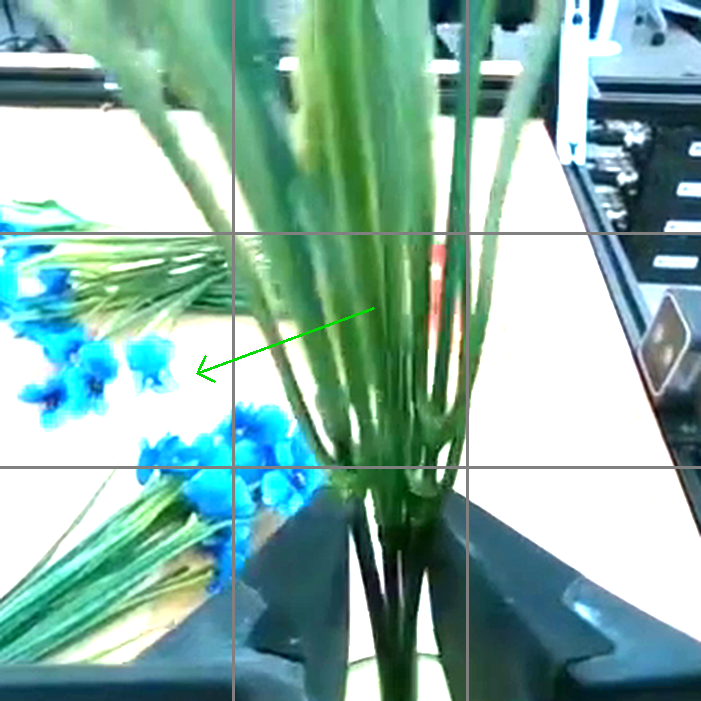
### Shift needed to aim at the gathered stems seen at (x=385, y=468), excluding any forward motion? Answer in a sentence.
You'd go 0.001 metres left and 0.014 metres up.

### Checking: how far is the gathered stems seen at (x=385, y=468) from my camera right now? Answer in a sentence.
It's 0.096 metres away.

